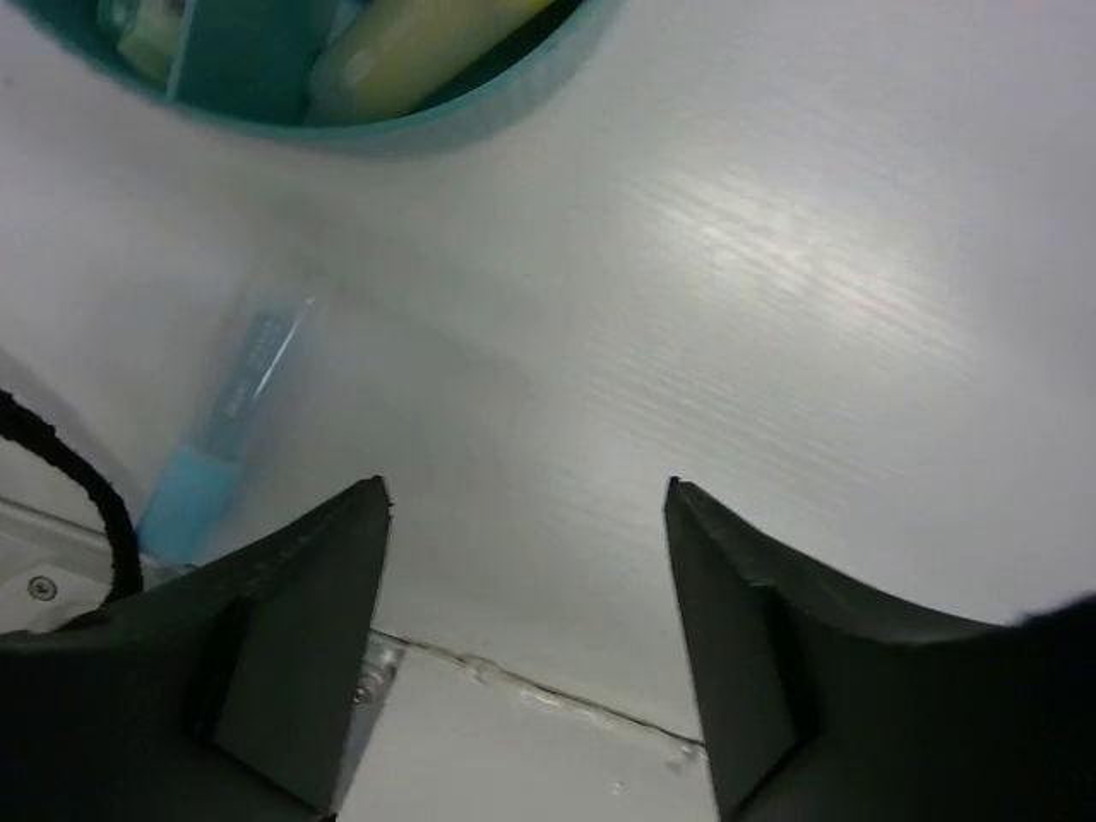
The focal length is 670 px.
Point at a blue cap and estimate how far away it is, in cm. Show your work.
Location: (196, 488)
Edge pixels: (155, 491), (218, 522)
Apparent size = √((218 - 155)² + (522 - 491)²) = 70 px
True size ≈ 2.3 cm
Distance from the camera = focal length × true size / apparent size = 670 × 2.3 / 70 = 22.0 cm
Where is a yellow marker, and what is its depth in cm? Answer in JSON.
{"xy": [405, 47], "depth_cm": 15.0}
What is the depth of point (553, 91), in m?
0.21
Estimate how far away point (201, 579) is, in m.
0.09
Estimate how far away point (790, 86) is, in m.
0.21
